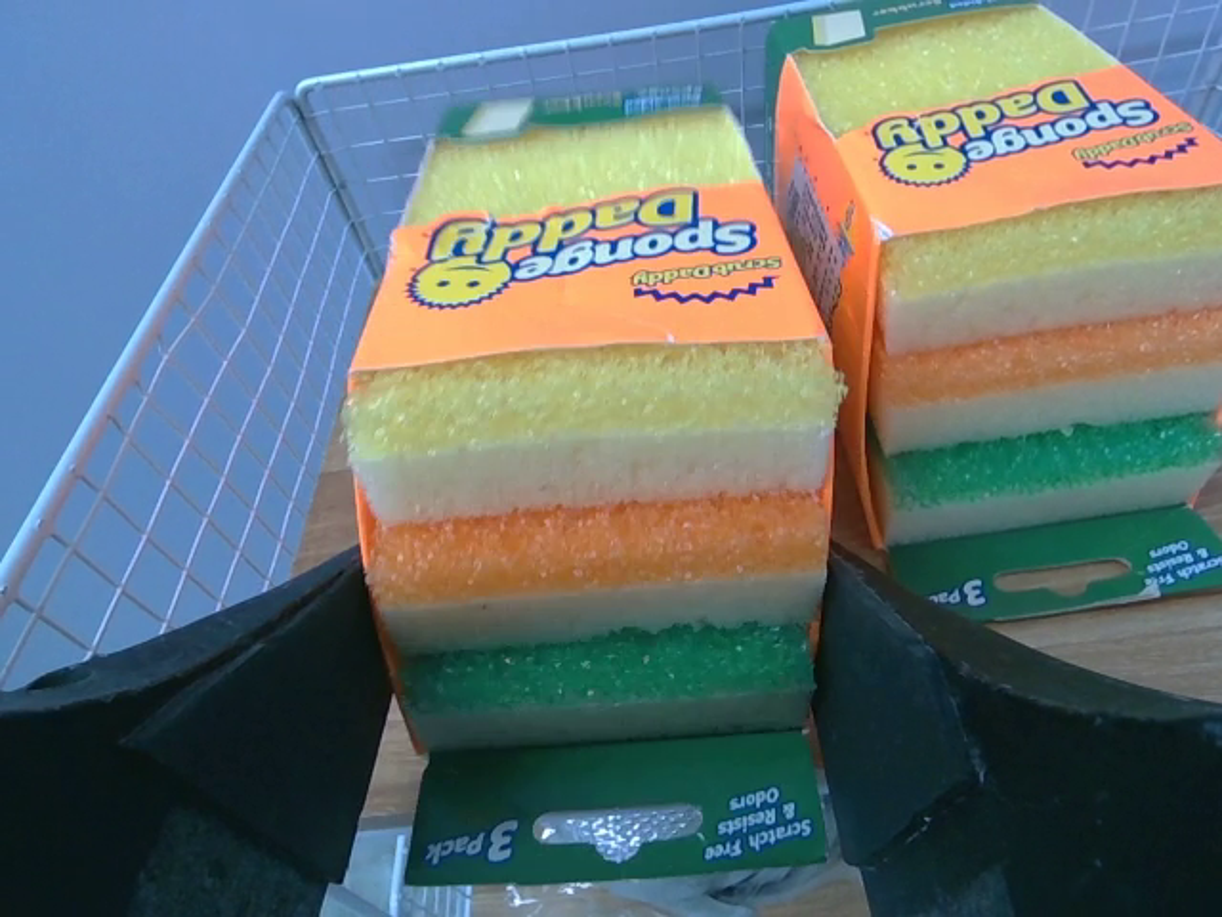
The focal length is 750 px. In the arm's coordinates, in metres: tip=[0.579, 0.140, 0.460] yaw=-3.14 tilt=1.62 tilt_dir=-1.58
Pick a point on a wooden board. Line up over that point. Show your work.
Wooden board: at (1159, 644)
Going straight down, the gripper lands at: (599, 547)
Gap right in the picture ≈ 0.109 m
Gap up in the picture ≈ -0.013 m
Picture right, in the arm's axes = (cos(yaw), sin(yaw)) = (cos(-3.14), sin(-3.14)) = (-1.000, -0.002)
Picture up, in the arm's axes = (-sin(yaw), cos(yaw)) = (0.002, -1.000)
Move = gap right × picture right + gap up × picture up = 0.109 × (-1.000, -0.002) + (-0.013) × (0.002, -1.000) = (-0.109, 0.013) m
Goal = tip + move = (0.579, 0.140) + (-0.109, 0.013) = (0.470, 0.153) m
Length of the move = √((-0.109)² + 0.013²) = 0.110 m
Lined up already (within 0.02 m)? 0.110 ≥ 0.02, so no
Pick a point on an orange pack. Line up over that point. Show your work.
Orange pack: at (1075, 138)
Going straight down, the gripper lands at: (599, 547)
Gap right in the picture ≈ 0.105 m
Gap up in the picture ≈ 0.066 m
Picture right, in the arm's axes = (cos(yaw), sin(yaw)) = (cos(-3.14), sin(-3.14)) = (-1.000, -0.002)
Picture up, in the arm's axes = (-sin(yaw), cos(yaw)) = (0.002, -1.000)
Move = gap right × picture right + gap up × picture up = 0.105 × (-1.000, -0.002) + 0.066 × (0.002, -1.000) = (-0.105, -0.066) m
Goal = tip + move = (0.579, 0.140) + (-0.105, -0.066) = (0.474, 0.074) m
Length of the move = √((-0.105)² + (-0.066)²) = 0.124 m
Lined up already (within 0.02 m)? 0.124 ≥ 0.02, so no
